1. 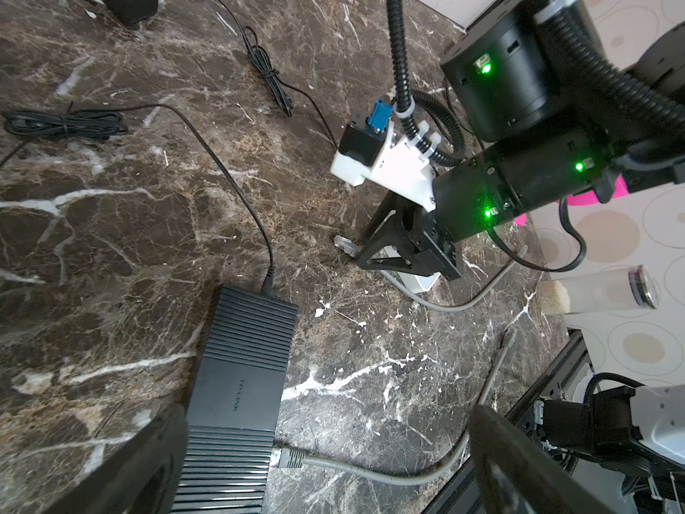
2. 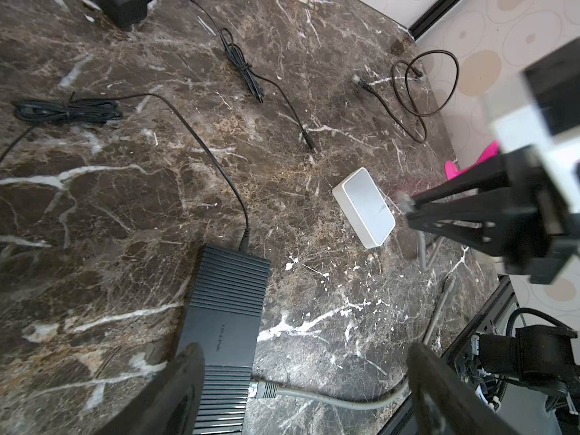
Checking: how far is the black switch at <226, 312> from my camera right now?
21.7cm.
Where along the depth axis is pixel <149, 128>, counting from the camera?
24.7cm.
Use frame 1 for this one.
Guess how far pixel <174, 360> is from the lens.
20.4cm.
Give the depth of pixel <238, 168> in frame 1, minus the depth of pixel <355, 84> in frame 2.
-19.4cm.
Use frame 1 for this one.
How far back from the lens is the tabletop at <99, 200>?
19.7cm.
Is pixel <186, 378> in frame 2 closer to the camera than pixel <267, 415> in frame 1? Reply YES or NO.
YES.
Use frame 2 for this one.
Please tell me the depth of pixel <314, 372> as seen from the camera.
27.2cm.
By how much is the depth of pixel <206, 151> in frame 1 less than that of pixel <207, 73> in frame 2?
4.3cm.
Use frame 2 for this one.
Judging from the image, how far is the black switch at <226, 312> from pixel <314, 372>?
13.1cm.
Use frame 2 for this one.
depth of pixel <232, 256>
23.0cm.
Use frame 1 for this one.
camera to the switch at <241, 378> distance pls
20.6cm.
